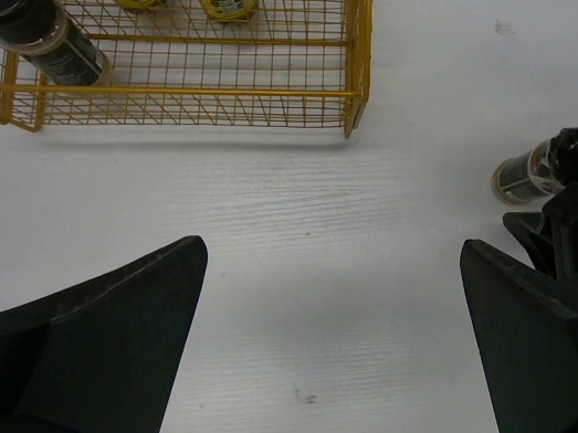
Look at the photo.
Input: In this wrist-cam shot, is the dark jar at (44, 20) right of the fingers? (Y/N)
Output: N
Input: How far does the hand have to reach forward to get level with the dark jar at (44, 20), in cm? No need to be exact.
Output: Still 14 cm.
